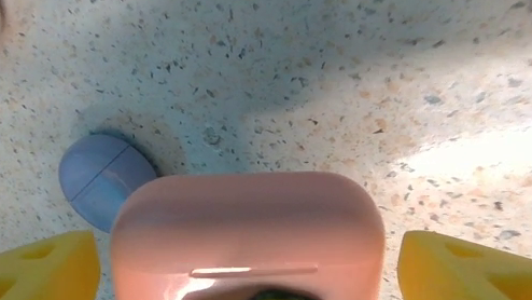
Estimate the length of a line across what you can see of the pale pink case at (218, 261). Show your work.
Physical size ≈ 5.5 cm
Edges: (112, 261), (381, 261)
Size in pixels = 381 - 112 = 269 px
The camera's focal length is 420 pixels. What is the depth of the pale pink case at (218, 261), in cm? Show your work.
Depth = focal length * physical size / size in pixels = 420 * 5.5 / 269 = 8.6 cm
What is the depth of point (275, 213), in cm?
8.5
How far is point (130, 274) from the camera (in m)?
0.083
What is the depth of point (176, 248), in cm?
8.2
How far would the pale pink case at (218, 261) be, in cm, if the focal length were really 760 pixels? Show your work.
Depth = focal length * physical size / size in pixels = 760 * 5.5 / 269 = 15.5 cm
